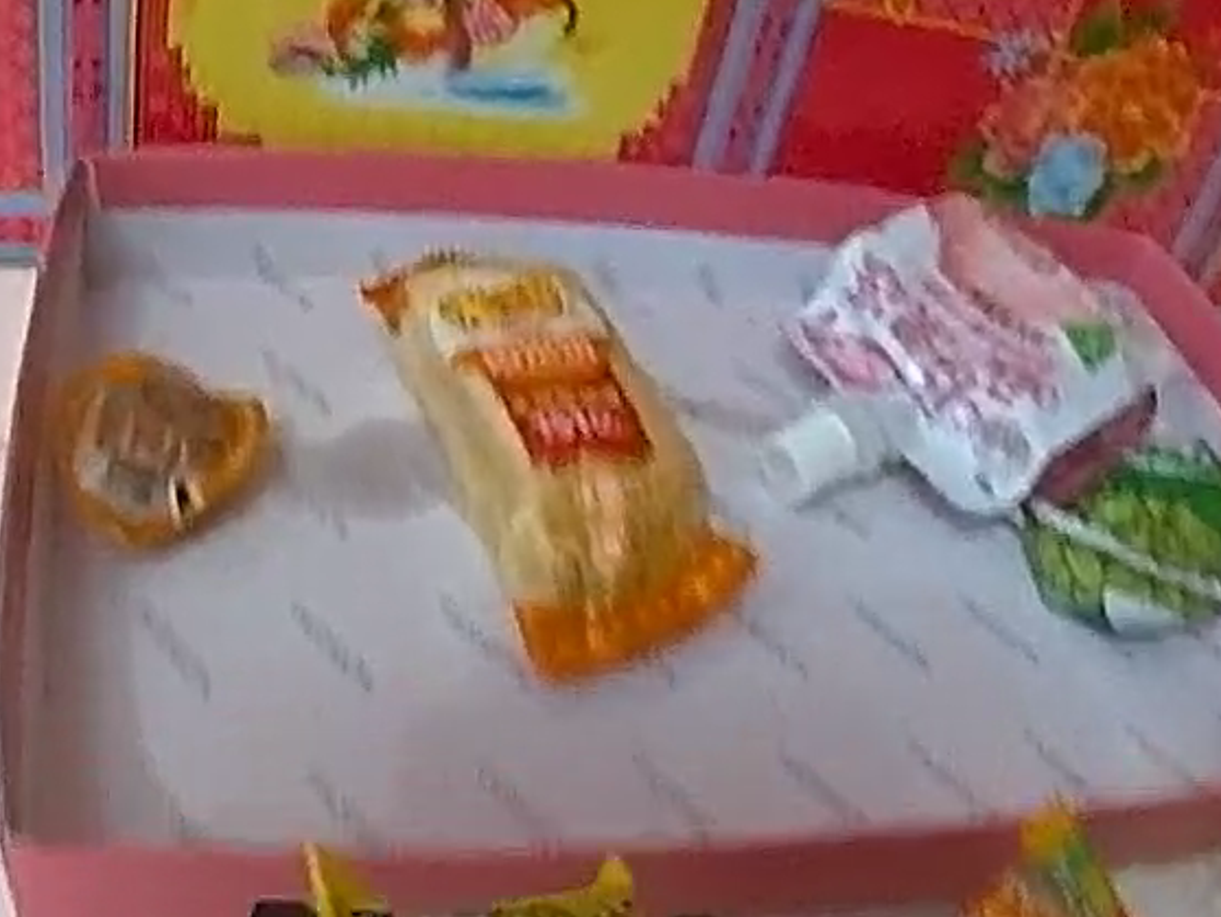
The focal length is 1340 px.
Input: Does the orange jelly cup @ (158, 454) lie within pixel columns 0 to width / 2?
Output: yes
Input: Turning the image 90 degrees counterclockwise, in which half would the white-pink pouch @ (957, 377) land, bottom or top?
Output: top
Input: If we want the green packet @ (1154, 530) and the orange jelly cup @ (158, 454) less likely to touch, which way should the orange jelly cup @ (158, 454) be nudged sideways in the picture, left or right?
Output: left
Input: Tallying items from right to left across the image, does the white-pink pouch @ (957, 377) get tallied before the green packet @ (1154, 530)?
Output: no
